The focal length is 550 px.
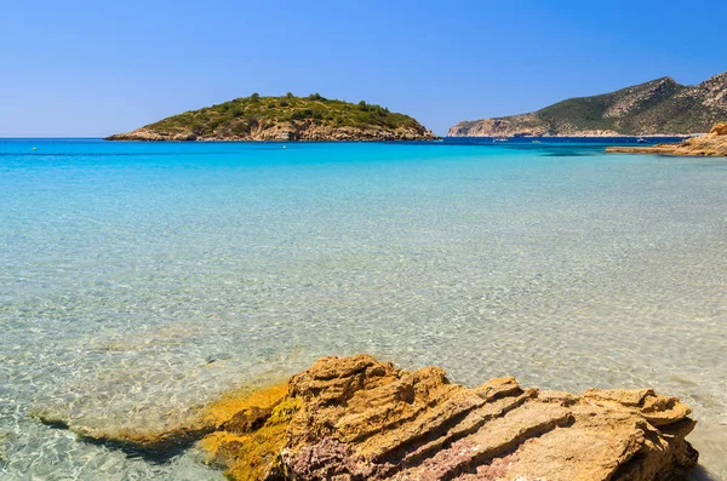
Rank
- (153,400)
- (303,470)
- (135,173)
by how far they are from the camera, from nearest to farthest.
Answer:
(303,470), (153,400), (135,173)

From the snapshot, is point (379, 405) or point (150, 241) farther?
point (150, 241)

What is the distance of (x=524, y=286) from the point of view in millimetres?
9227

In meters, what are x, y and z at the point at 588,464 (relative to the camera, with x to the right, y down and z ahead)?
(1.42, 1.42, 3.47)

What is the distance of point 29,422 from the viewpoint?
4.98m

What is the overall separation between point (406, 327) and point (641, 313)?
343 cm

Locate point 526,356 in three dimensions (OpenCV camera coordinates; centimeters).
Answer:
(191, 136, 643)

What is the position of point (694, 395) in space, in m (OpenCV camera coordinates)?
(3.31, 1.55, 5.48)

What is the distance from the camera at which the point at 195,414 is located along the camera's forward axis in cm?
511

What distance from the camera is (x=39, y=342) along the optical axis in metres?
6.75

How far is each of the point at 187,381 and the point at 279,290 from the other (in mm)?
3237

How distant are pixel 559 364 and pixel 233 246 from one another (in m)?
7.93

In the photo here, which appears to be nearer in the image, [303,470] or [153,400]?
[303,470]

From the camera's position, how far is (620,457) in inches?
138

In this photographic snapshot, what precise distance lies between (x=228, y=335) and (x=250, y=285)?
2122 millimetres

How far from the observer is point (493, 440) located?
370cm

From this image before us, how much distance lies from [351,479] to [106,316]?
17.6ft

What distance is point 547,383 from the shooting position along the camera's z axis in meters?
5.77

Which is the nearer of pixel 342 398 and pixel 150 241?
pixel 342 398

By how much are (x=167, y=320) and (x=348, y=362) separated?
3.89m

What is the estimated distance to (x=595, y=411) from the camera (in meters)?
4.02

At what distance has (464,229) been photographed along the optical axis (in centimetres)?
1452

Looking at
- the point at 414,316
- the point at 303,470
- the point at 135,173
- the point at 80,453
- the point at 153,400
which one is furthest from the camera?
the point at 135,173
